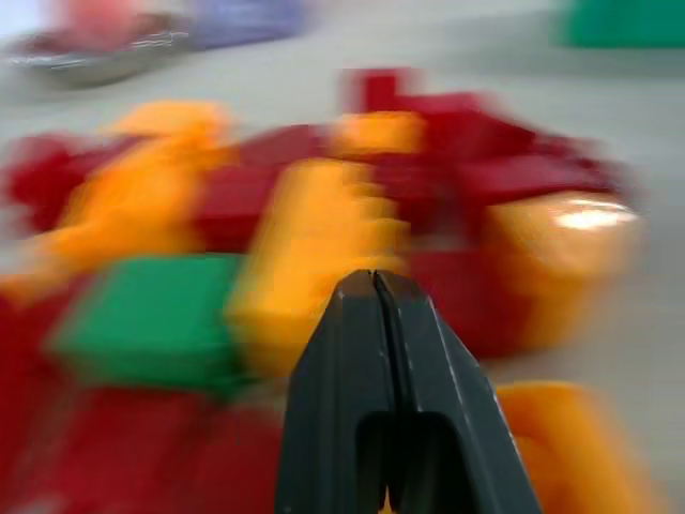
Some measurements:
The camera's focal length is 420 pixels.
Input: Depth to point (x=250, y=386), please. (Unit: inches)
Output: ~4.8 inches
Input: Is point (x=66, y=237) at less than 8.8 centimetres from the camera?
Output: No
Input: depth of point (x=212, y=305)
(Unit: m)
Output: ~0.116 metres
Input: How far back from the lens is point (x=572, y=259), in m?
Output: ~0.113 metres
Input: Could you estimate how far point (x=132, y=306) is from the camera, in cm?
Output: ~11.8 centimetres
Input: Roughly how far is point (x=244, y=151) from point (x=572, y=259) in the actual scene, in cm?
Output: ~14.4 centimetres
